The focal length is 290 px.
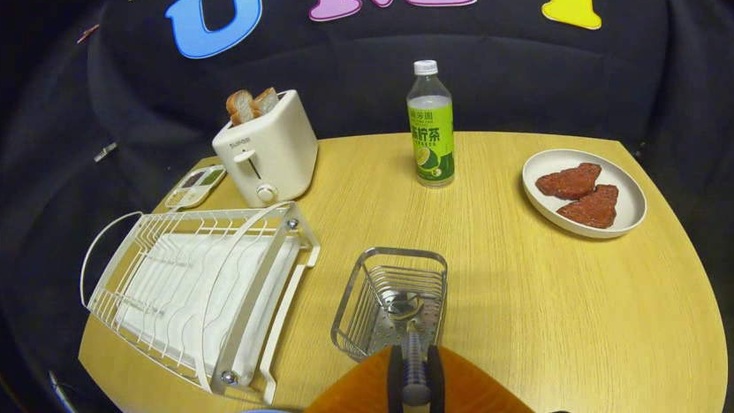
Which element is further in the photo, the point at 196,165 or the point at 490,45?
the point at 196,165

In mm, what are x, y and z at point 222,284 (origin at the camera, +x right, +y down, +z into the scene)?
(-205, 115, 352)

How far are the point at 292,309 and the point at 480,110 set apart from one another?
598 mm

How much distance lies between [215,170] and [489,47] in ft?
2.29

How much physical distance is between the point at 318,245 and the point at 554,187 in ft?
1.11

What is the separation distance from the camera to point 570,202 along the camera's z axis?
1.078ft

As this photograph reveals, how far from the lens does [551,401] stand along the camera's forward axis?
15.3 centimetres

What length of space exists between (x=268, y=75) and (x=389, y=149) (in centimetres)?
38.3

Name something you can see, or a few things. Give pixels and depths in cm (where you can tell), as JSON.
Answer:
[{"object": "spoon", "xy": [411, 338]}, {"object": "basket", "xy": [390, 302], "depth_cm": 27.1}]

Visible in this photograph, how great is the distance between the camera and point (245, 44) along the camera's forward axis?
0.55 m

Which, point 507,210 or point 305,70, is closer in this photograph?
point 507,210

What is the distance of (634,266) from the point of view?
8.61 inches

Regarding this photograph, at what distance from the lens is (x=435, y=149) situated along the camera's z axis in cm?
38.5

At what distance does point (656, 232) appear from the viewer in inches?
9.49

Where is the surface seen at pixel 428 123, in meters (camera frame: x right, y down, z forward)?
(0.076, -0.126, 0.358)

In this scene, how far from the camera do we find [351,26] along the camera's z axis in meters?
0.51

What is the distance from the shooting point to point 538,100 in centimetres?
55.2

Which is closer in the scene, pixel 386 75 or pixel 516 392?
pixel 516 392
